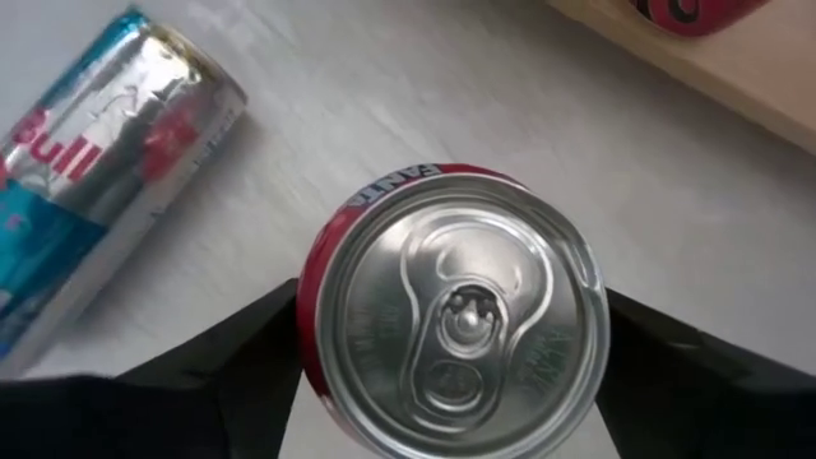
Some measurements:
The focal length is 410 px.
The upright red can at [454, 306] is located 0.031 m from the end effector's fingertips.
